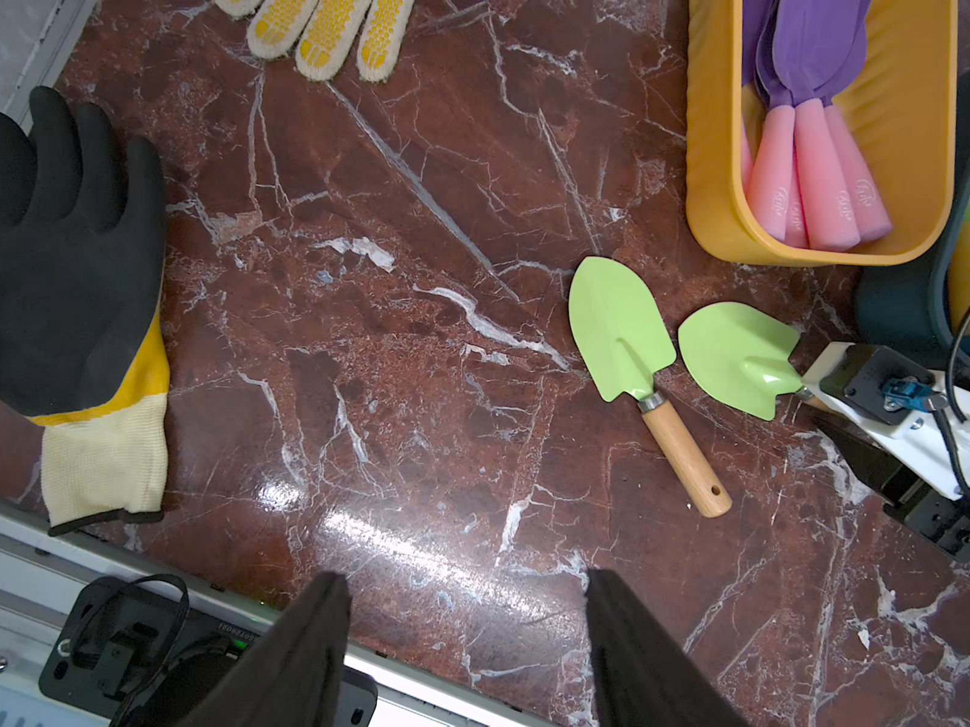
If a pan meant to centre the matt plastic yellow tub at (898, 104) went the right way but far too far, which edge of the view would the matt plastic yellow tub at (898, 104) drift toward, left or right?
Left
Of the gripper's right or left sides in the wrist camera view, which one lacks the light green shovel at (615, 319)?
Left
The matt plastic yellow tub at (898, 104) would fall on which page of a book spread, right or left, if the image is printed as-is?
Right
